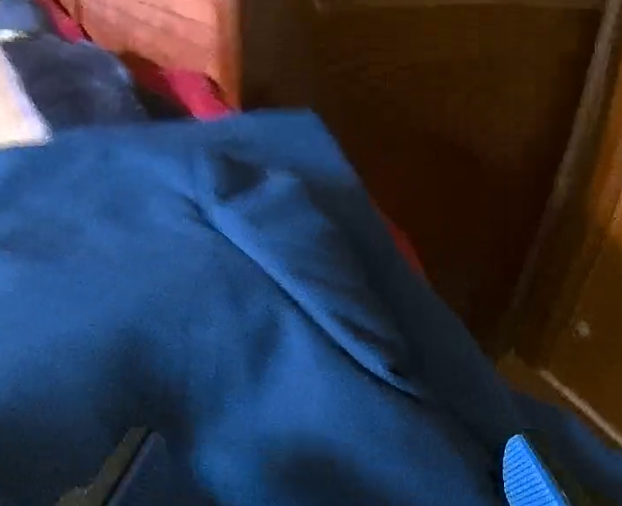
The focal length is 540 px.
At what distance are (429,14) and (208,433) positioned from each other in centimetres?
33.8

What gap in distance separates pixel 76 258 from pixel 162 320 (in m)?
0.043

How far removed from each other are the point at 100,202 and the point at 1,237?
0.131 feet

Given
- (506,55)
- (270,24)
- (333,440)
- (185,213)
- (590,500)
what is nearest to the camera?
(590,500)

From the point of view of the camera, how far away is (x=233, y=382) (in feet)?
0.465

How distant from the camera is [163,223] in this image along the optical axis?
181mm

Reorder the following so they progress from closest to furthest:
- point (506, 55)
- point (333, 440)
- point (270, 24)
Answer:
point (333, 440), point (270, 24), point (506, 55)

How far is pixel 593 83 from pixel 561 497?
1.889 ft

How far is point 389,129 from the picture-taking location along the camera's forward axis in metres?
0.402

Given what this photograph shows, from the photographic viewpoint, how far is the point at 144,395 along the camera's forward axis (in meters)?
0.136

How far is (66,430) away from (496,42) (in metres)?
0.433

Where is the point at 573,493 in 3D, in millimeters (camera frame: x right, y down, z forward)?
(46, 42, 81)

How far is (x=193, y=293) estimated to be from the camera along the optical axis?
156 millimetres

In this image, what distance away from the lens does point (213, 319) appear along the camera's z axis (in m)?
0.151

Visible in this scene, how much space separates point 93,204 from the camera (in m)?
0.191

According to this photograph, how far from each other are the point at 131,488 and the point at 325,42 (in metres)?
0.302

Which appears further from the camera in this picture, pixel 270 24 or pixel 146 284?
pixel 270 24

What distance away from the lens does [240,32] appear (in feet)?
0.965

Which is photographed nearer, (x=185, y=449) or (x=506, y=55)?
(x=185, y=449)

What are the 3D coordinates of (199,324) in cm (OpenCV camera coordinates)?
(-3.1, 2.0, 15.0)

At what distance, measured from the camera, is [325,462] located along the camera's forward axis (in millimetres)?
124

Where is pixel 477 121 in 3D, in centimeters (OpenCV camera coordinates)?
(14.7, -11.9, 46.1)

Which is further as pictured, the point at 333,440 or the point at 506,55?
the point at 506,55
